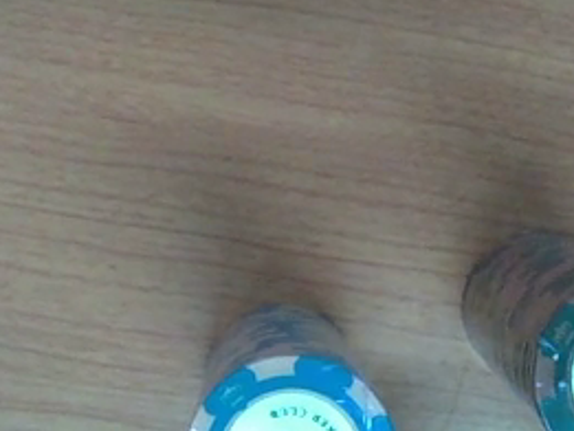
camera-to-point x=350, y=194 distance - 23 centimeters
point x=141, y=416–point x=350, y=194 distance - 8 centimeters
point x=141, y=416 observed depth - 23 centimeters
